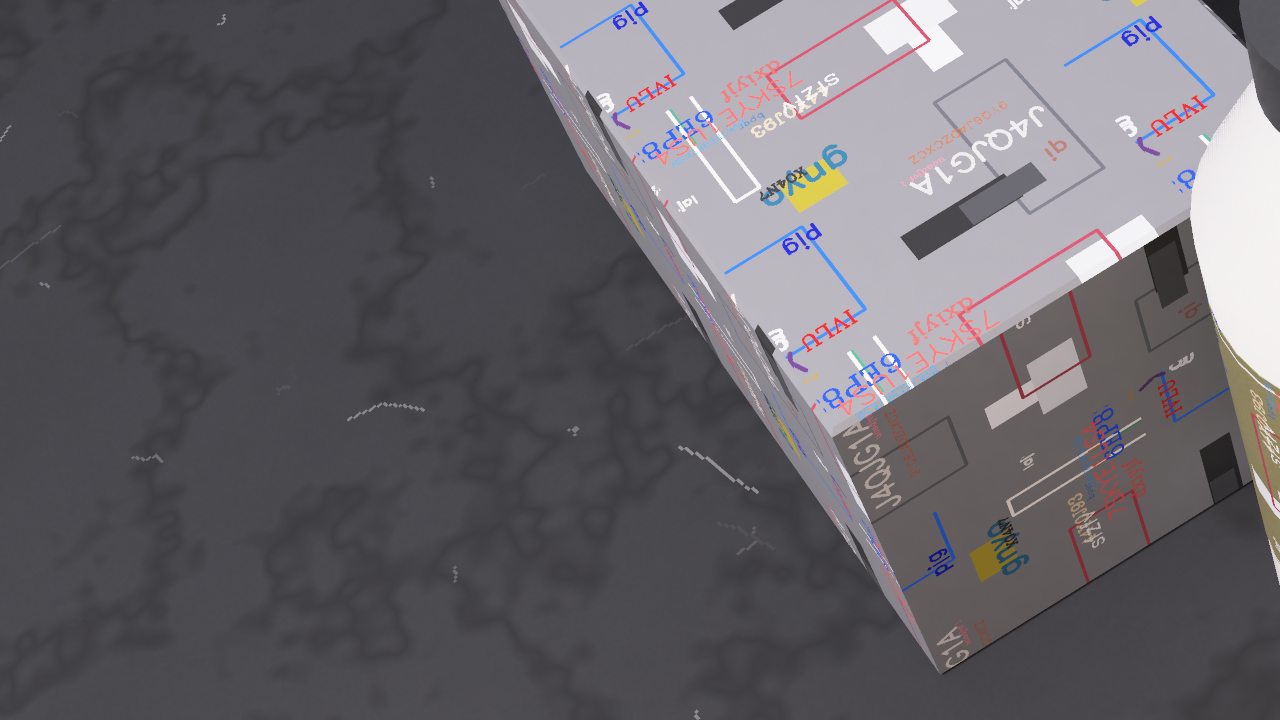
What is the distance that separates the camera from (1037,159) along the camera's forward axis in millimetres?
380

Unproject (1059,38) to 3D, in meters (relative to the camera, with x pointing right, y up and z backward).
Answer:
(0.059, 0.046, -0.392)

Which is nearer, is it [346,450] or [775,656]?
[775,656]

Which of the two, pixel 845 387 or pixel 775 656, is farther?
pixel 775 656

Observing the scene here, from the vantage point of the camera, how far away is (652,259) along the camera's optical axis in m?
0.472

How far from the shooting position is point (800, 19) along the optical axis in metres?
0.410

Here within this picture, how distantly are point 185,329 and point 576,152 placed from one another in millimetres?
79

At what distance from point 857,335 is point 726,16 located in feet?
0.218

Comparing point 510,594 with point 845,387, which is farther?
point 510,594

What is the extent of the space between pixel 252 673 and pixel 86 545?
47mm

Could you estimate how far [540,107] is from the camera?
511 mm

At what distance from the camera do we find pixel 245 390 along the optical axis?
49.2 centimetres

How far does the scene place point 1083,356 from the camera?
1.239ft

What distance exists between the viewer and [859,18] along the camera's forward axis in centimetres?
40.6

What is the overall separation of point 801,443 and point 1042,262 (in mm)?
56

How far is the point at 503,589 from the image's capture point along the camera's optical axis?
44.9cm

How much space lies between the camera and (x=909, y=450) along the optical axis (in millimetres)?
374

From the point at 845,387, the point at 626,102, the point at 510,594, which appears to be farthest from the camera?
the point at 510,594

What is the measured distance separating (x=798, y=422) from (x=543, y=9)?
0.264ft

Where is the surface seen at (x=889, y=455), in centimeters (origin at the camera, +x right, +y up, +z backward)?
(3.4, -1.3, -37.3)

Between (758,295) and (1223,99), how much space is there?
0.225 ft

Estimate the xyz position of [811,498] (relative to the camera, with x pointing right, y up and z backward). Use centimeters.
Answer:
(2.7, -2.2, -44.1)

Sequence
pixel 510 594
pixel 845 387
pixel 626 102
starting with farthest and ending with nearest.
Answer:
1. pixel 510 594
2. pixel 626 102
3. pixel 845 387
